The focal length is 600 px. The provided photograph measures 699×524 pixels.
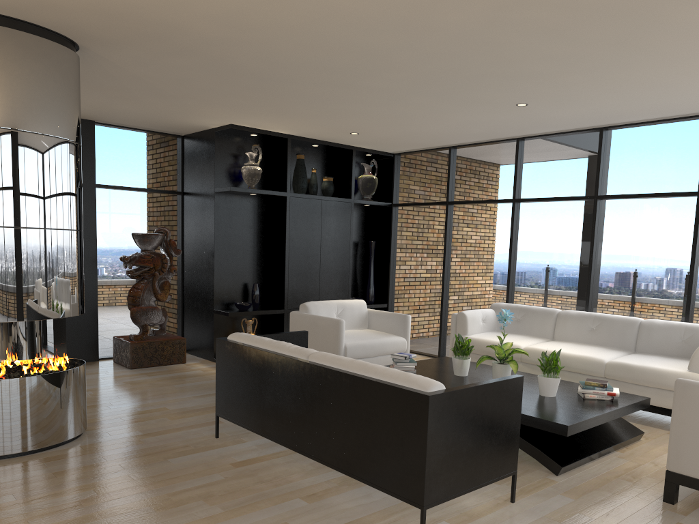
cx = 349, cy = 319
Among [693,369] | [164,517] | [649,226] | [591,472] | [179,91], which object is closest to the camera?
[164,517]

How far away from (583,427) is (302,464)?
6.13ft

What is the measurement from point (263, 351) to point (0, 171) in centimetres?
194

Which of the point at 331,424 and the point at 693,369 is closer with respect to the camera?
the point at 331,424

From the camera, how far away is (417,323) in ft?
27.2

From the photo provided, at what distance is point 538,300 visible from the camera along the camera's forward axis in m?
6.88

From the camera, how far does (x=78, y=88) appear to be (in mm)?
4126

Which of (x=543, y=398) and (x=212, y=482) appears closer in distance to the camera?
(x=212, y=482)

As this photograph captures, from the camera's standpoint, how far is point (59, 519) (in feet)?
10.1

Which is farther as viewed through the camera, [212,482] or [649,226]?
[649,226]

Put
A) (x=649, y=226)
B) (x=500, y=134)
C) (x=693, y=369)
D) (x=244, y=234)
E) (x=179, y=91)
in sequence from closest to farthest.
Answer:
(x=693, y=369) → (x=179, y=91) → (x=649, y=226) → (x=500, y=134) → (x=244, y=234)

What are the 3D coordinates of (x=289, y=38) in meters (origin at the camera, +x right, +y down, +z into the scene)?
(-0.38, -1.79, 3.82)

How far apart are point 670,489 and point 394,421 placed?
5.87 feet

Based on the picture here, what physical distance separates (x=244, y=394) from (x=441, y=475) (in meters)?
1.65

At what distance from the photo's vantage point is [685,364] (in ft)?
16.9

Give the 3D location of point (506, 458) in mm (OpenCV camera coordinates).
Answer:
(881, 776, 3376)

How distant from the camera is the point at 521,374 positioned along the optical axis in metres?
5.41

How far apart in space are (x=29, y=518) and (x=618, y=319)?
5.18 m

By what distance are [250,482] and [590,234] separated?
4577 mm

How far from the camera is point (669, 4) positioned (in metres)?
3.11

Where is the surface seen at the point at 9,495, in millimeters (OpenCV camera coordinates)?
(-1891, 979, 3349)

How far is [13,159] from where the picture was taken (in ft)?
12.1

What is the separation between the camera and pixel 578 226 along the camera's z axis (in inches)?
255
